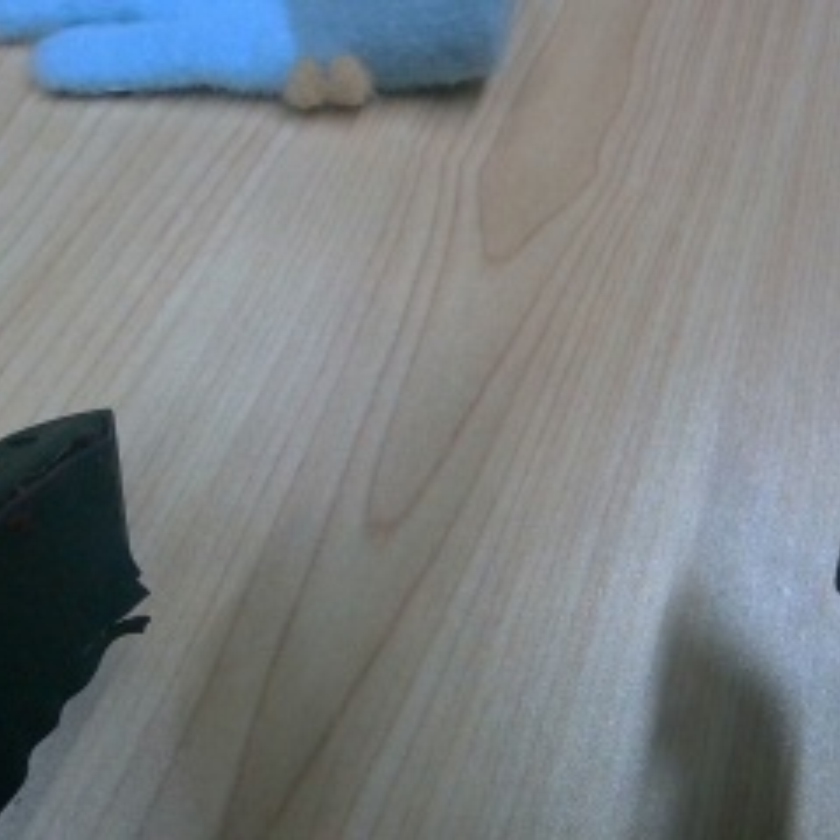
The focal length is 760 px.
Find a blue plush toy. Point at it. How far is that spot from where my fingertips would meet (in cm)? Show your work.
Where the fingertips would meet: pixel (477, 471), depth ≈ 11.4 cm
Blue plush toy: pixel (313, 50), depth ≈ 16.0 cm
Forward = object depth - fingertip depth = 16.0 - 11.4 = 4.6 cm
Right of the fingertips ≈ -3.1 cm
Down from the fingertips ≈ -8.6 cm
Distance = √(forward² + right² + down²) = √(4.6² + (-3.1)² + (-8.6)²) = 10.2 cm
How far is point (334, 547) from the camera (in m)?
0.117
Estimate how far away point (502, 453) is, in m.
0.125
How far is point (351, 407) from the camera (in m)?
0.129
